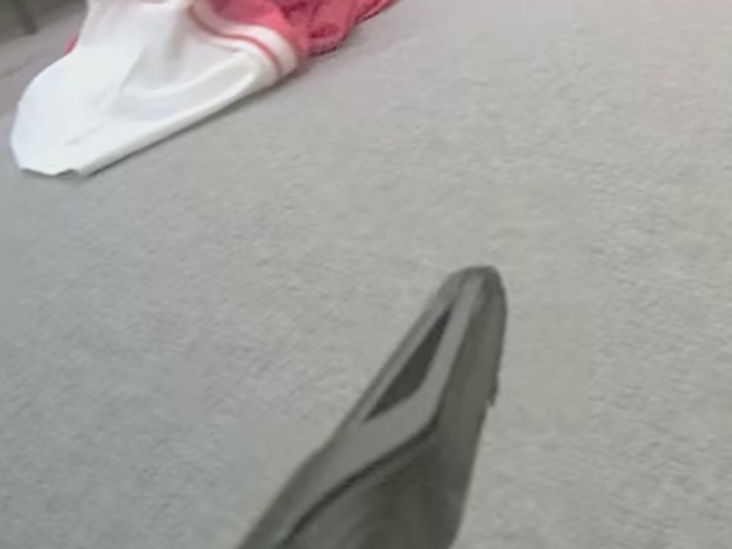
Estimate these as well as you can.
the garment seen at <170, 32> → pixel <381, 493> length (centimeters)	44
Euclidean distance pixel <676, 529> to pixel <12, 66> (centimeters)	188
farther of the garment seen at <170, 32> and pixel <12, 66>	pixel <12, 66>
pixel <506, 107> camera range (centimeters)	39
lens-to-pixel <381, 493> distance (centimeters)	8
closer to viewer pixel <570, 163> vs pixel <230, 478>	pixel <230, 478>
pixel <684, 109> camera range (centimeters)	34
